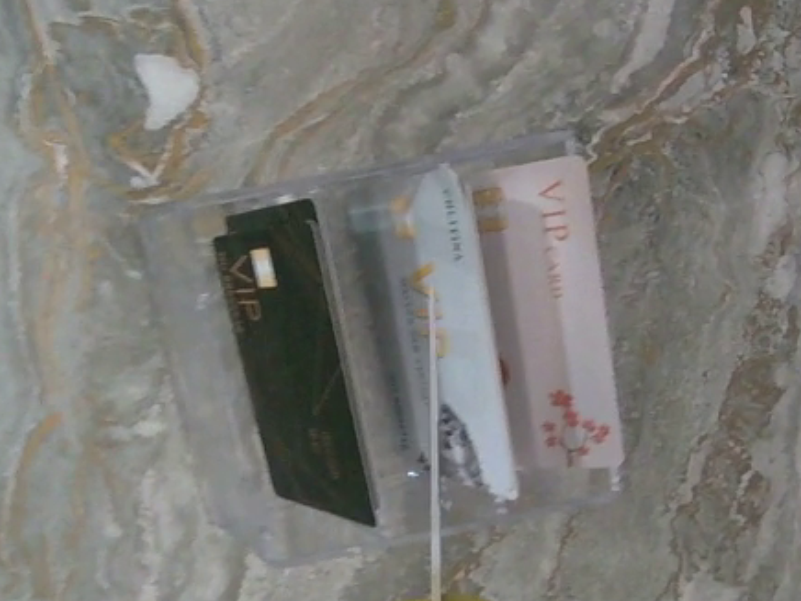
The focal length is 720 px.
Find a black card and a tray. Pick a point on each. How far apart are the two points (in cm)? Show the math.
Black card: at (296, 362), depth ≈ 20.3 cm
Tray: at (191, 326), depth ≈ 22.7 cm
Gap in the image plane ≈ 3.9 cm
Depth gap = 22.7 − 20.3 = 2.4 cm
Distance = √(gap in the image plane² + depth gap²) = √(3.9² + 2.4²) = 4.6 cm
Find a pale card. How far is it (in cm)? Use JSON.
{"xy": [563, 326], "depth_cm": 19.6}
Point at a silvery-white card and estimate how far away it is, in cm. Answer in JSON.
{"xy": [463, 344], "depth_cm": 19.0}
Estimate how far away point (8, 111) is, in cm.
20.4
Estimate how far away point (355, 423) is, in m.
0.191
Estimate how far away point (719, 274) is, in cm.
27.4
